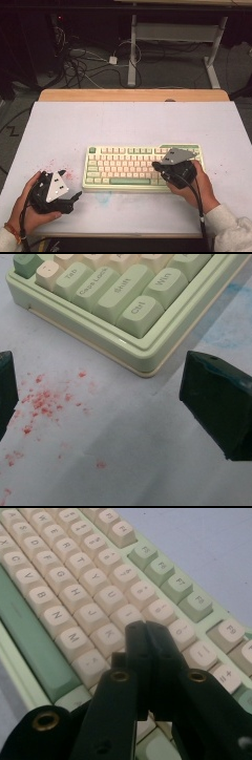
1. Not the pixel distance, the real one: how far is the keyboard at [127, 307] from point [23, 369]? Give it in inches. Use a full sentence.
The actual distance between the keyboard at [127, 307] and point [23, 369] is close to 3.5 inches.
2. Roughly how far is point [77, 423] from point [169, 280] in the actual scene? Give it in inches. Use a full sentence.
Taking depth into account, point [77, 423] and point [169, 280] are 3.8 inches apart.
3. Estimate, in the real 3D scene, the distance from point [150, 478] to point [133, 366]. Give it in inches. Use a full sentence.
Between point [150, 478] and point [133, 366], the distance is 2.4 inches.
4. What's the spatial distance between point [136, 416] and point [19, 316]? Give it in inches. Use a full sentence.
The real-world distance between point [136, 416] and point [19, 316] is approximately 5.4 inches.
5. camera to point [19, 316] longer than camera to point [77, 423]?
Yes.
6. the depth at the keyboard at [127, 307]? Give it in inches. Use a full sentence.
The distance between the lens and the keyboard at [127, 307] is 5.1 inches.
